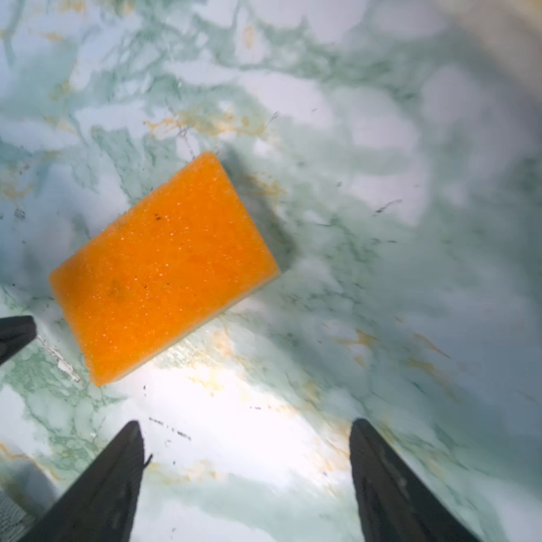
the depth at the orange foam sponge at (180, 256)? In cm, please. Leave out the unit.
15.6

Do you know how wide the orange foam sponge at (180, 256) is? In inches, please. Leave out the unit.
2.7

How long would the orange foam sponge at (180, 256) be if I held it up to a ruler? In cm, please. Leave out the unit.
11.5

